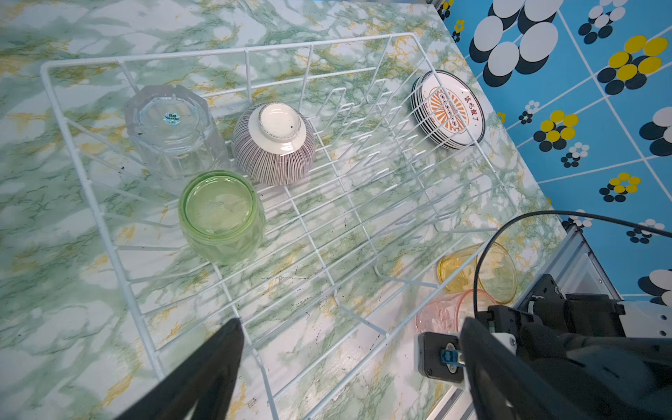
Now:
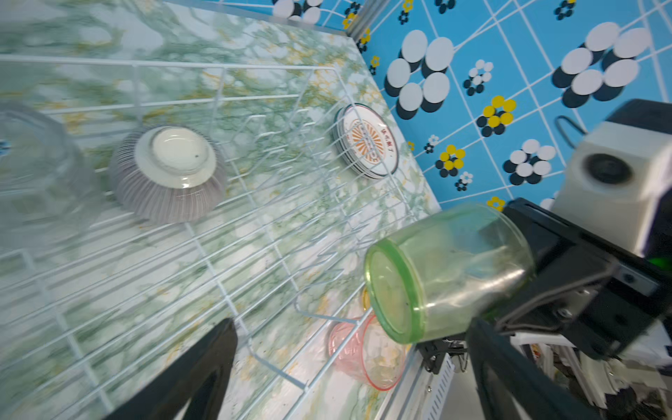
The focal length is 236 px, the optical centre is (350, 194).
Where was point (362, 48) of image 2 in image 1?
[444, 14]
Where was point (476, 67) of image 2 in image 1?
[600, 5]
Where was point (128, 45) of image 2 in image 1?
[242, 37]
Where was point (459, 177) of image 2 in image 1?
[568, 151]
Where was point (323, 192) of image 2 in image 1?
[400, 162]
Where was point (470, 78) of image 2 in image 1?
[591, 20]
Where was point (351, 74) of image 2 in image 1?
[432, 42]
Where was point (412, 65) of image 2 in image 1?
[505, 21]
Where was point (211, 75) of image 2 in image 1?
[301, 55]
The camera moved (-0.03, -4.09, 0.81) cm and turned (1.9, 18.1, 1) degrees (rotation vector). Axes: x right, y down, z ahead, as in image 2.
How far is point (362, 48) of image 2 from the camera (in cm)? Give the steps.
Match in image 1: (444, 14)
Lens distortion: small, but non-square pixels can throw off triangulation
Estimated depth ≈ 78.7 cm
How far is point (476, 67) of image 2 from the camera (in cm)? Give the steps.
Match in image 1: (600, 5)
Lens distortion: small, but non-square pixels can throw off triangulation
Estimated depth ≈ 62.1 cm
